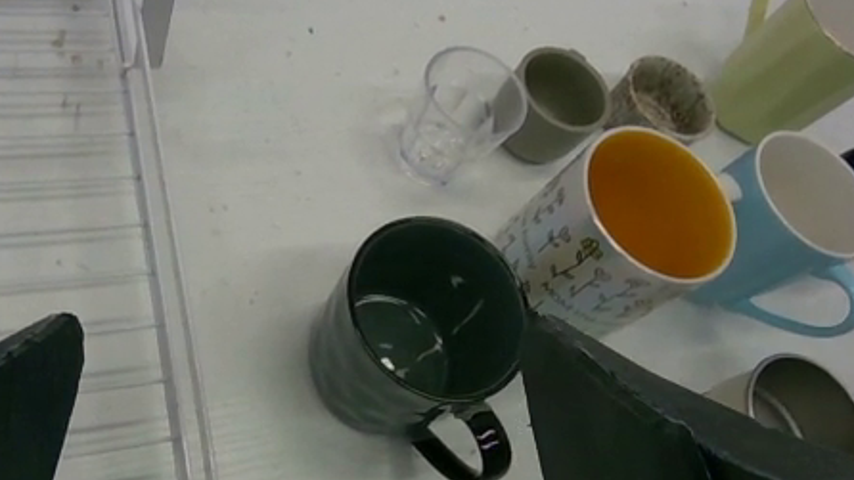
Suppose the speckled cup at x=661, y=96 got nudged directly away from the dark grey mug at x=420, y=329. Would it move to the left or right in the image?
right

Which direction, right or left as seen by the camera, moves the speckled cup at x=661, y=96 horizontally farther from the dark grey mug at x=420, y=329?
right

